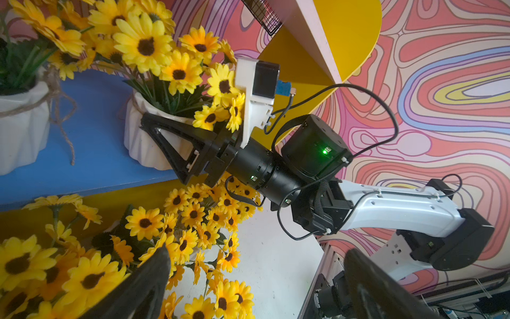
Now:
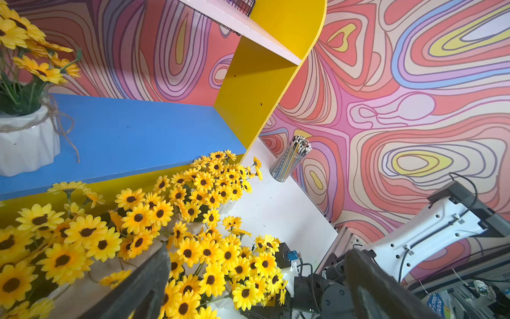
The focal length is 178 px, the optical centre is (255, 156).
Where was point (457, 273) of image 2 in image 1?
[425, 299]
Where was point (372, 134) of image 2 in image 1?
[369, 160]
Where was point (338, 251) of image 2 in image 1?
[324, 271]
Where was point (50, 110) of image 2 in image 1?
[50, 89]
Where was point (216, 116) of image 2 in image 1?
hidden
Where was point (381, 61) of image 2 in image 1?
[389, 93]
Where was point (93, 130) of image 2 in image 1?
[92, 117]
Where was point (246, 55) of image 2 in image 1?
[276, 59]
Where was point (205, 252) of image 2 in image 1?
[237, 299]
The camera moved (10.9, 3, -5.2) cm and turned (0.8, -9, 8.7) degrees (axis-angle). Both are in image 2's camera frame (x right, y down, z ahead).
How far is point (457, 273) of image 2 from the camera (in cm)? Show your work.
Same point in image 1: (425, 299)
Lens distortion: small, but non-square pixels can throw off triangulation
Depth by eye ≈ 57.3 cm
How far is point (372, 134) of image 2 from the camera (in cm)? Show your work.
Same point in image 1: (369, 160)
Lens distortion: small
With the camera's turn undone = (369, 160) rotated by (-0.8, 9, -8.7) degrees = (412, 141)
Disparity in x = 412 - 372 = 40 px
Pixels from centre = 412 - 255 = 157 px
Depth = (focal length * move right - pixels from centre * move ahead) / disparity = (178 * 10.9 - 157 * (-5.2)) / 40 = (1940.2 - (-816.4)) / 40 = 2756.6 / 40 = 68.9 cm
